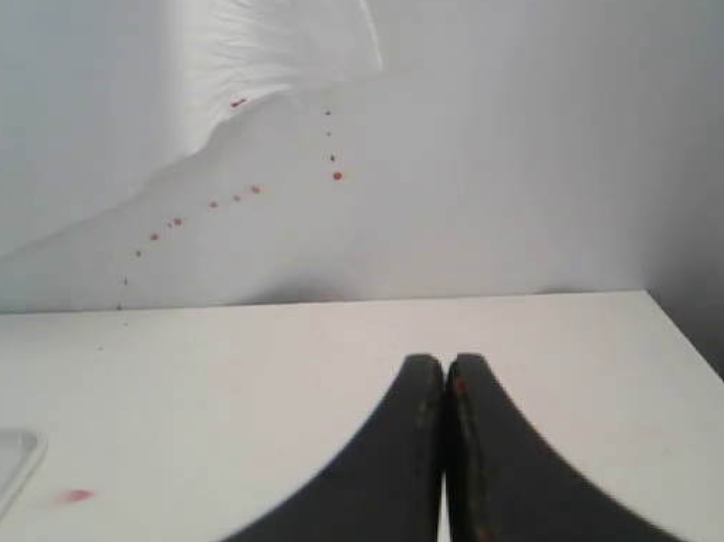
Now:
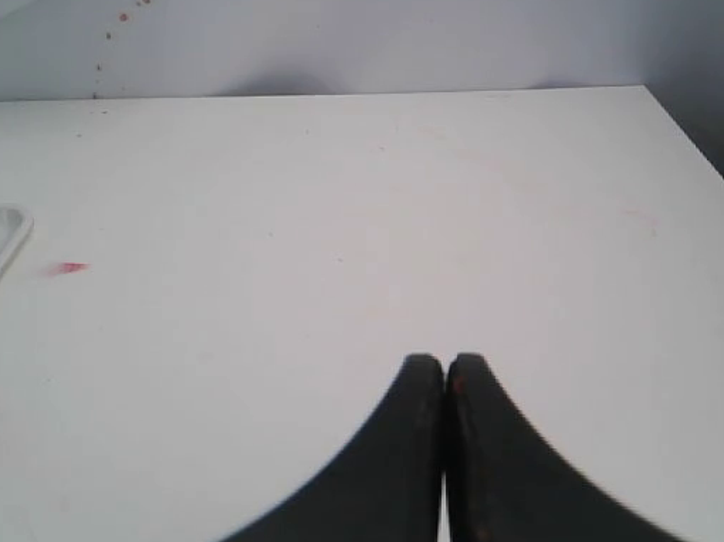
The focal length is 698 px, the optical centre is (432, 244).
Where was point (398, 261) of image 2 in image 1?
hidden
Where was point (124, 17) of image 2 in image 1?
[154, 237]
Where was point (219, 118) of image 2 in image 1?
[236, 329]
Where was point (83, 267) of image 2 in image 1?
[90, 494]
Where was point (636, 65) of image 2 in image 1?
[637, 271]
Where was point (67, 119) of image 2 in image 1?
[91, 333]
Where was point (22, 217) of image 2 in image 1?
[36, 441]
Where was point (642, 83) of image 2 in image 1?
[644, 288]
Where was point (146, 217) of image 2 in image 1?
[159, 440]
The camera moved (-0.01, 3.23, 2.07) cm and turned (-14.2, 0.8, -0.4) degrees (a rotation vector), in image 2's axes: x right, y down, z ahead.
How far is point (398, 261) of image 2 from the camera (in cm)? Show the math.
Same point in image 1: hidden, so can't triangulate
Depth by eye ≈ 48.5 cm
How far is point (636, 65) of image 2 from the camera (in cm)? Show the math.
Same point in image 1: (637, 271)
Lens distortion: small
With the camera's turn undone = (637, 271) rotated by (14.2, -0.8, 0.4) degrees = (631, 98)
Parallax in y = 98 − 65 = 33 px
Pixels from centre = 98 − 244 = -146 px
Depth = (focal length × move down − pixels from centre × move ahead) / parallax = (698 × 3.23 − (-146) × 2.07) / 33 = (2254.54 − (-302.22)) / 33 = 2556.76 / 33 = 77.5 cm
